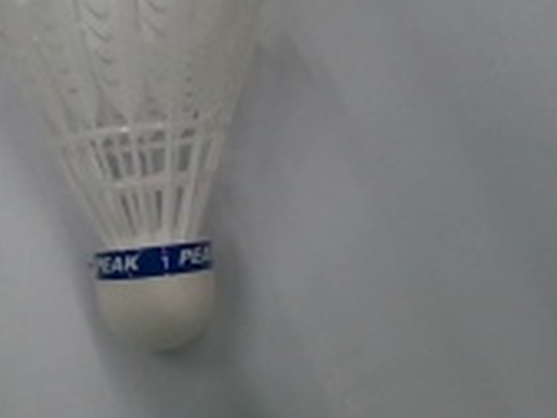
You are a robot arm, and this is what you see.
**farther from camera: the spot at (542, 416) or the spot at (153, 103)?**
The spot at (542, 416).

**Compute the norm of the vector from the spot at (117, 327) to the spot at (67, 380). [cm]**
2.1 centimeters.

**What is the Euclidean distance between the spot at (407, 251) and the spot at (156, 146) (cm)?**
7.1 centimeters.

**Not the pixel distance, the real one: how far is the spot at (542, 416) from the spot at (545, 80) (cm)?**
8.4 centimeters.

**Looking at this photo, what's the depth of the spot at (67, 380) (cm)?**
16.2 centimeters.

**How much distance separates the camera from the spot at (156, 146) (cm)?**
14.3 centimeters.

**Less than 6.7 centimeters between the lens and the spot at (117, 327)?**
No.

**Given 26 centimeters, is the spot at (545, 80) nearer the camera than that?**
Yes.

